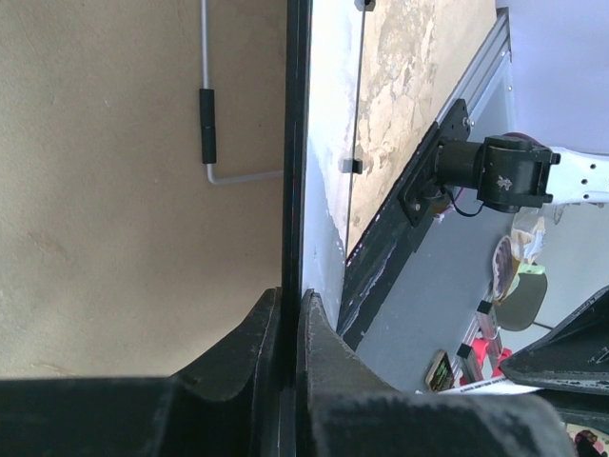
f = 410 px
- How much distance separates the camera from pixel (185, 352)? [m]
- Pixel (185, 352) sits about 0.333 metres away.
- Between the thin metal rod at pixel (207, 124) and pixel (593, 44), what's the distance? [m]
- Best guess: 0.653 metres.
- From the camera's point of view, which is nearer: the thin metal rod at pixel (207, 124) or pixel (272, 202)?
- Pretty sure it's the thin metal rod at pixel (207, 124).
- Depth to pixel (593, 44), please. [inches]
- That's 24.7 inches.
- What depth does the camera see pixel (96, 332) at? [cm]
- Pixel (96, 332) sits about 27.4 centimetres away.
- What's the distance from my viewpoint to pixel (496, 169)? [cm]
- I'd say 48.8 centimetres.
